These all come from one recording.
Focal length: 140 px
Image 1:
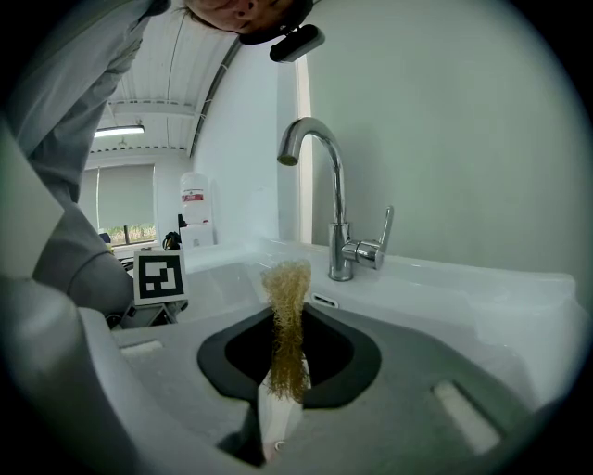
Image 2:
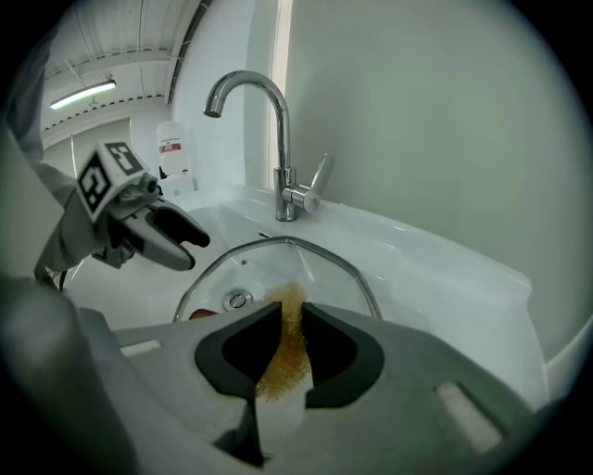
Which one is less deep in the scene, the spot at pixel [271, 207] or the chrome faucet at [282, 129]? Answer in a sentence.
The chrome faucet at [282, 129] sits closer.

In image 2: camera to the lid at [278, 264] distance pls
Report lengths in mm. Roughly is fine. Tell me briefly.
Close to 265 millimeters.

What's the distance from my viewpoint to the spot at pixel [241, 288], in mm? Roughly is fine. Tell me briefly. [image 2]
305 millimeters or so.

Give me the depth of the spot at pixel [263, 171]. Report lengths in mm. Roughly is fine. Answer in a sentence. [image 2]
It's 506 millimeters away.

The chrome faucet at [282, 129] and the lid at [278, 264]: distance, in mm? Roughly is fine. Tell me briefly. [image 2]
Approximately 251 millimeters.

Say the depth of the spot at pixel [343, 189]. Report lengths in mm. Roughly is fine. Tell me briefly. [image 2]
Maybe 391 millimeters.

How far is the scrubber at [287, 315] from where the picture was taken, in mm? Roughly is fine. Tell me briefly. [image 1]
Maybe 86 millimeters.

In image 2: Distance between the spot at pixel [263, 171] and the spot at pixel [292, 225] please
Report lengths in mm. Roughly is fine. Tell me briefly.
Somewhere around 340 millimeters.

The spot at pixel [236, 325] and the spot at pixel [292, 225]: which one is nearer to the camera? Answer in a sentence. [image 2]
It looks like the spot at pixel [236, 325] is nearer.

